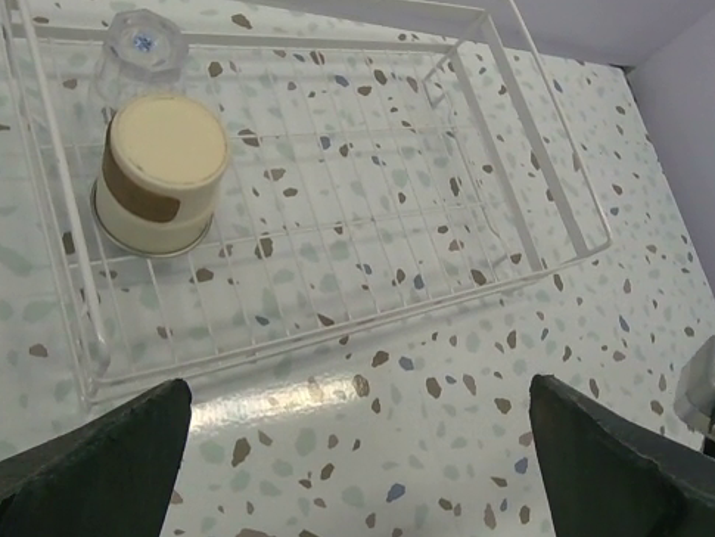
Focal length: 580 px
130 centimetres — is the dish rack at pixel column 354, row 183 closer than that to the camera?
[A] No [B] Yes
B
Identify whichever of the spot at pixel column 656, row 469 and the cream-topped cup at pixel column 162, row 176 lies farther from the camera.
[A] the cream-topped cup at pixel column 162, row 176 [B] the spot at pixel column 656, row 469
A
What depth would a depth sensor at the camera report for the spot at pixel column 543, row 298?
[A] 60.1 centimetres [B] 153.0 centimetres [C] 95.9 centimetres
A
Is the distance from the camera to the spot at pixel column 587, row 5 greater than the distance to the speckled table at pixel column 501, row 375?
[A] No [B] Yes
B
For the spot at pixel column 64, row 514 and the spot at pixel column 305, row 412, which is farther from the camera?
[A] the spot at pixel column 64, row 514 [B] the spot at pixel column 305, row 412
B
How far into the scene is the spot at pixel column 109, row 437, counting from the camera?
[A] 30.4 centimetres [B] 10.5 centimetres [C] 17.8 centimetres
B
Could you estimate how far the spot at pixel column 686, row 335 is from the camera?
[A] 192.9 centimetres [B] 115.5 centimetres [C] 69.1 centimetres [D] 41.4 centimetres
C
